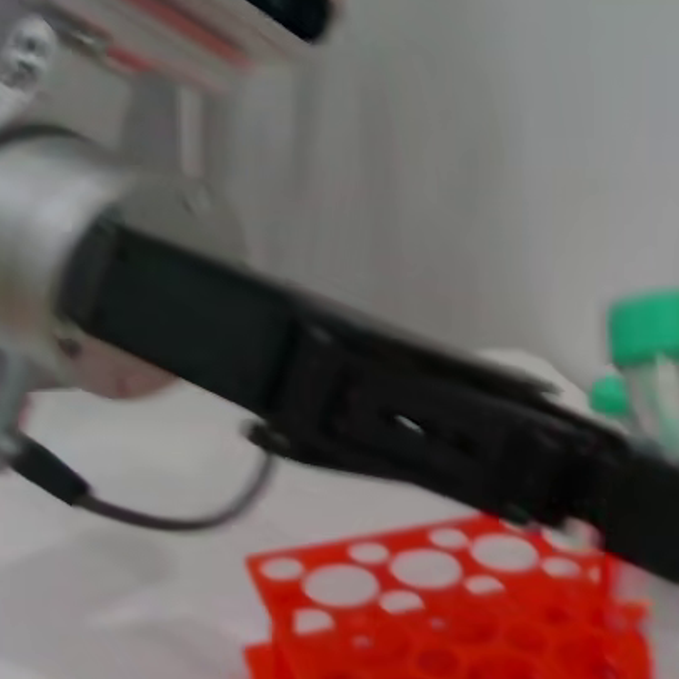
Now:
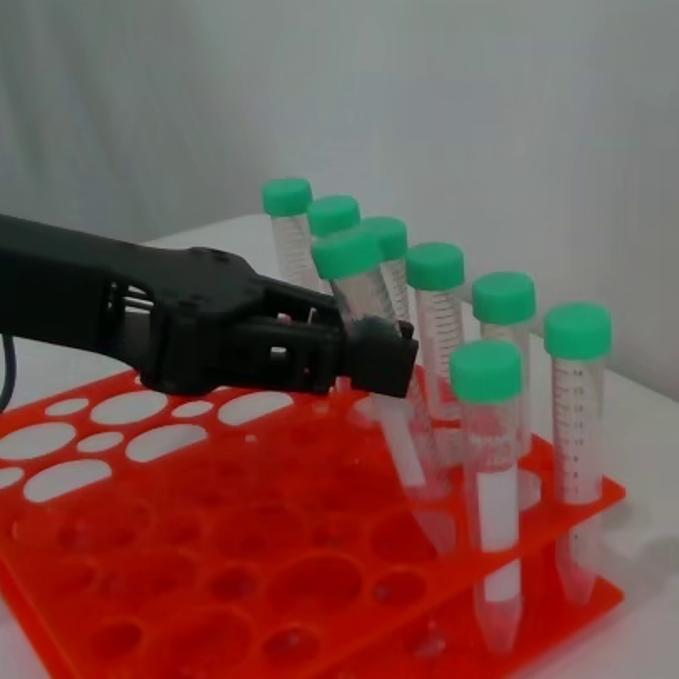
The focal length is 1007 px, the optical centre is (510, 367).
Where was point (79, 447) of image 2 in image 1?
[376, 599]
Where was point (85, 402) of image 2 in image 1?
[385, 552]
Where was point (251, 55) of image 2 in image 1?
[545, 208]
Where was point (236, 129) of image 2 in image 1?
[508, 266]
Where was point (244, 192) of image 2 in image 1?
[498, 323]
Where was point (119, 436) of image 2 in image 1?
[408, 591]
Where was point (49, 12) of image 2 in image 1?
[351, 114]
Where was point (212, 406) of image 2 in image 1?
[498, 582]
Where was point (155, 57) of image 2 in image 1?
[446, 182]
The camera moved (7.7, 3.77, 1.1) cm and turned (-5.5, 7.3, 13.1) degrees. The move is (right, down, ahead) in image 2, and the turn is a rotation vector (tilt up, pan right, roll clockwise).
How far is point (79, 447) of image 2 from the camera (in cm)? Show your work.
Same point in image 1: (376, 599)
Lens distortion: small
Corrected for the turn = (376, 599) rotated by (5.5, -7.3, -13.1) degrees = (293, 543)
Parallax in x = 293 - 79 = 214 px
Pixels from centre = 293 - 510 = -217 px
Depth = (focal length * move right - pixels from centre * move ahead) / parallax = (1007 * 7.7 - (-217) * 1.1) / 214 = (7753.9 - (-238.7)) / 214 = 7992.6 / 214 = 37.3 cm
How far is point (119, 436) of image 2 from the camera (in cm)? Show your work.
Same point in image 1: (408, 591)
Lens distortion: small
Corrected for the turn = (408, 591) rotated by (5.5, -7.3, -13.1) degrees = (323, 527)
Parallax in x = 323 - 119 = 204 px
Pixels from centre = 323 - 510 = -187 px
Depth = (focal length * move right - pixels from centre * move ahead) / parallax = (1007 * 7.7 - (-187) * 1.1) / 204 = (7753.9 - (-205.7)) / 204 = 7959.6 / 204 = 39.0 cm
